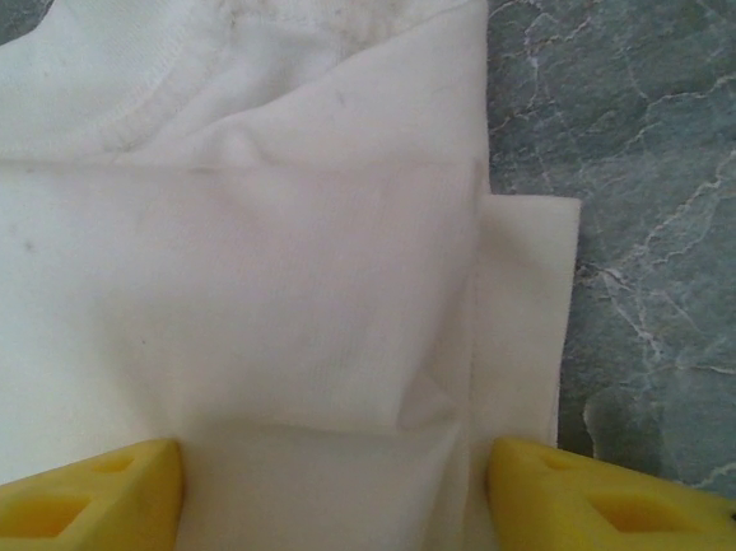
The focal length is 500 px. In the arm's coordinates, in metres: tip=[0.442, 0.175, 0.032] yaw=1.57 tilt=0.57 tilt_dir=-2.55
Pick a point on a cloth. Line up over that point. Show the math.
Cloth: pixel (217, 228)
Going straight down, the gripper lands at: (335, 462)
Gap right in the image ≈ -0.020 m
Gap up in the image ≈ 0.044 m
Image right, in the arm's axes = (cos(yaw), sin(yaw)) = (cos(1.57), sin(1.57)) = (0.001, 1.000)
Image up, in the arm's axes = (-sin(yaw), cos(yaw)) = (-1.000, 0.001)
Move = gap right × image right + gap up × image up = -0.020 × (0.001, 1.000) + 0.044 × (-1.000, 0.001) = (-0.044, -0.020) m
Target = tip + move = (0.442, 0.175) + (-0.044, -0.020) = (0.398, 0.155) m
Distance to move = √((-0.044)² + (-0.020)²) = 0.048 m
Already lined up (within 0.02 m)? 0.048 ≥ 0.02, so no
